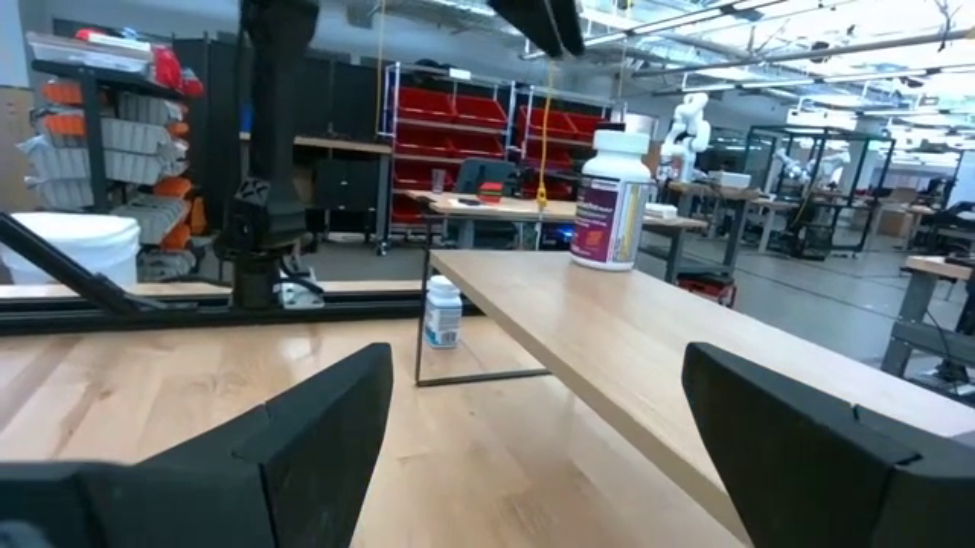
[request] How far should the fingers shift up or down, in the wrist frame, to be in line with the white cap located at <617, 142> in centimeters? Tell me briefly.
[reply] 1.1 cm up in the tool frame.
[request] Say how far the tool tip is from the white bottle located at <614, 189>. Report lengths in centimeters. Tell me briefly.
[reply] 37.7 cm.
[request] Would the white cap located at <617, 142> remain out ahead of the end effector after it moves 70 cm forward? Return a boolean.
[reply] False
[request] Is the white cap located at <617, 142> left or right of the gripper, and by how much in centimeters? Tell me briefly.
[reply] Should be 10.8 cm to the right.
